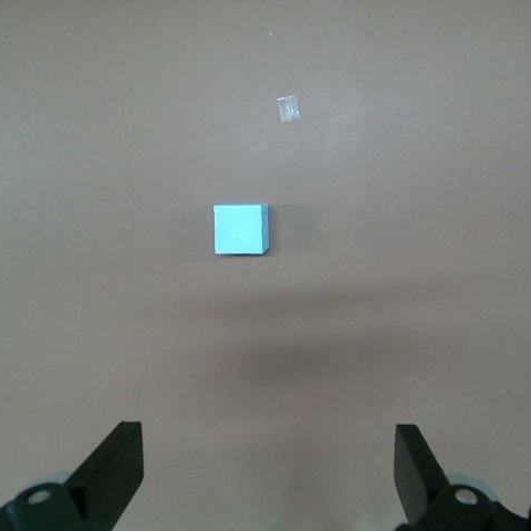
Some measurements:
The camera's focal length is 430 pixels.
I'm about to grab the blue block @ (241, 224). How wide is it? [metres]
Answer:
0.07 m.
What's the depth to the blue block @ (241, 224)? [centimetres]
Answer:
54 cm.
